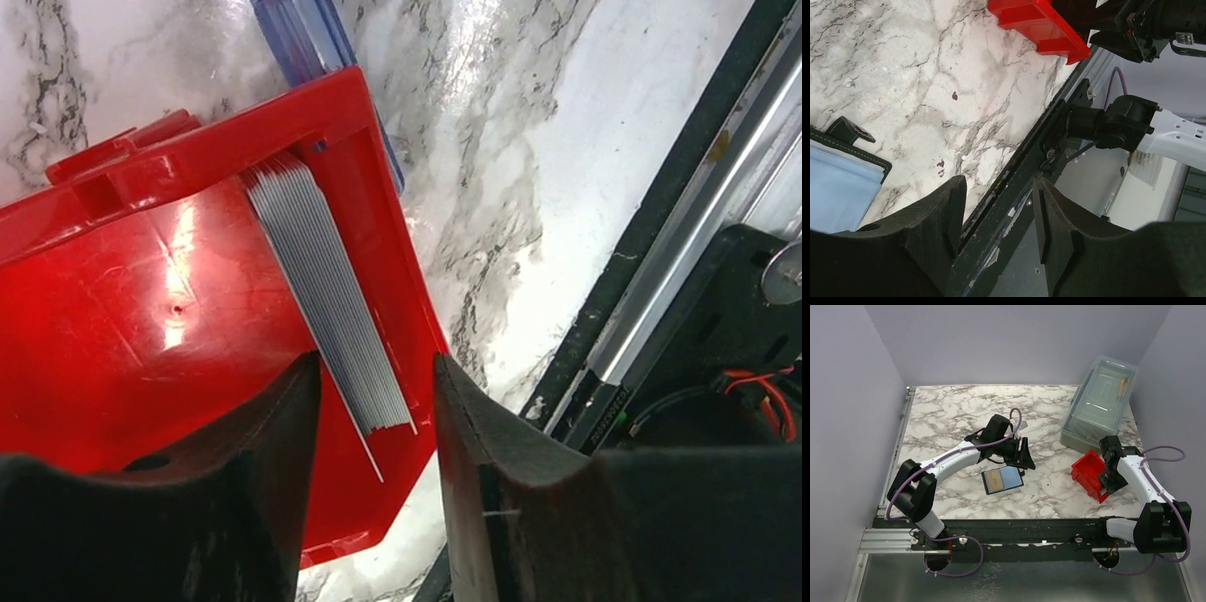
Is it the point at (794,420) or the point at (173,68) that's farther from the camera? point at (794,420)
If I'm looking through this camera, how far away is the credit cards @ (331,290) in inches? 5.2
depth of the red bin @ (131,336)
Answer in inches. 7.0
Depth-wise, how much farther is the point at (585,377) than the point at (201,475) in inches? 7.1
